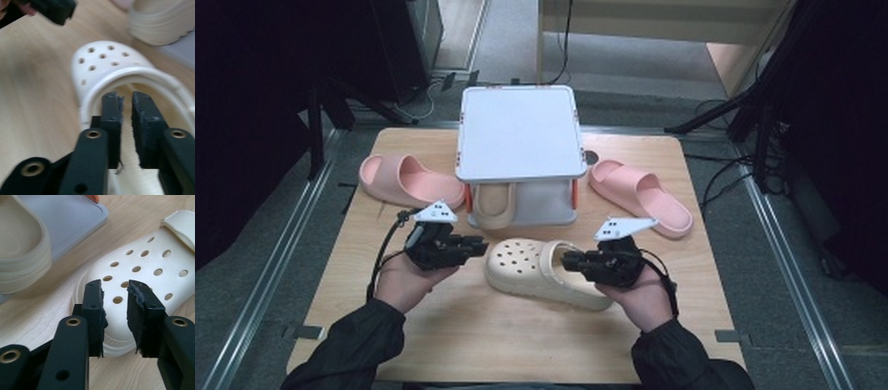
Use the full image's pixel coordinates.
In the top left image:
how far away is the spot at (39, 162) from the camera in this shot
(in centimetres) Round it.
6
What is the distance between the camera and the spot at (54, 111) (centimetres)? Round it.
26
Assess if the spot at (26, 71) is at a larger distance from the camera than the spot at (135, 70).
Yep.
How far into the scene is the spot at (15, 14), counting from the camera (centimetres)? Round it.
50
What's the range from the camera to the spot at (17, 99) (centimetres)? Round it.
30
Find the distance between the spot at (15, 14) and the spot at (54, 111). (in centimetres) Round it.
38
Estimate, in the real 3D scene, the distance from the spot at (17, 99) to the spot at (39, 162). (in centimetres) Round it.
27
Work out how far the spot at (33, 30) is from the camera's viewpoint. (in centimetres) Round it.
42
